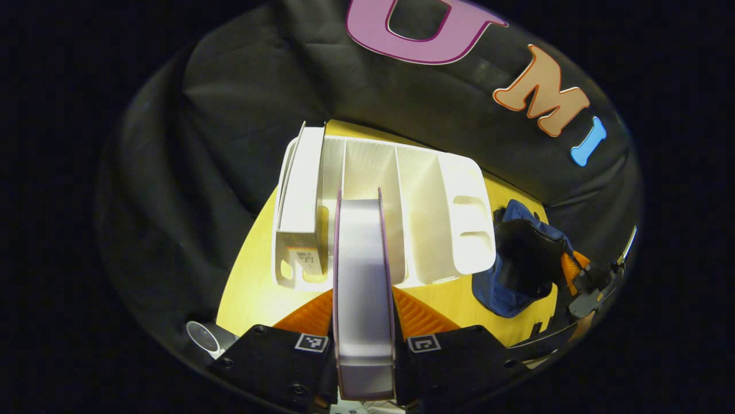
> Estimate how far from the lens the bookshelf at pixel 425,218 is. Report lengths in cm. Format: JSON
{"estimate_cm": 34.8}
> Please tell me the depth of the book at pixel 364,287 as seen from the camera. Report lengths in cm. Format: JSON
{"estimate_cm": 10.0}
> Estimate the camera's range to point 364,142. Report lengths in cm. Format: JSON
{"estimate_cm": 25.8}
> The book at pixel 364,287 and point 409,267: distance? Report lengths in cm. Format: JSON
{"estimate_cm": 28.3}
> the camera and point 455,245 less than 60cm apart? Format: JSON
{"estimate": true}
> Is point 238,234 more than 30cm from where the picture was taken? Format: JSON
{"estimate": true}
